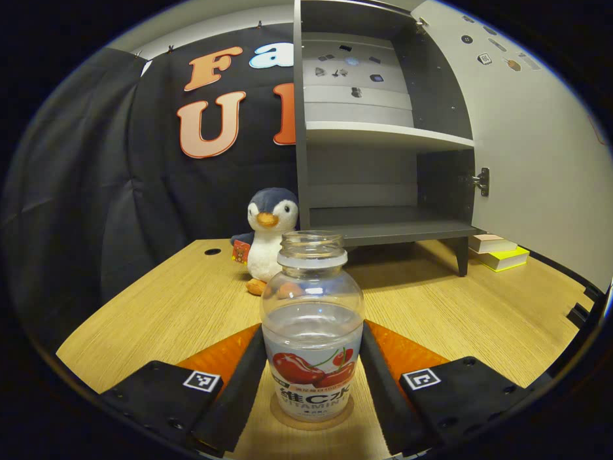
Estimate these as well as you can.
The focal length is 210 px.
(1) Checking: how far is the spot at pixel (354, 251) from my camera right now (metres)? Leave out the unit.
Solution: 0.58
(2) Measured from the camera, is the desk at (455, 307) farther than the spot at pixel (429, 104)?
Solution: No.
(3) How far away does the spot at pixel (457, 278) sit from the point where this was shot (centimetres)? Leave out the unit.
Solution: 38
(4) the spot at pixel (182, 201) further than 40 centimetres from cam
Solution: Yes.
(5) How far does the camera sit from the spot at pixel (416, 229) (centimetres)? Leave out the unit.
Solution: 34
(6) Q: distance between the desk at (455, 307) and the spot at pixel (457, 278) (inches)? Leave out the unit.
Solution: 5
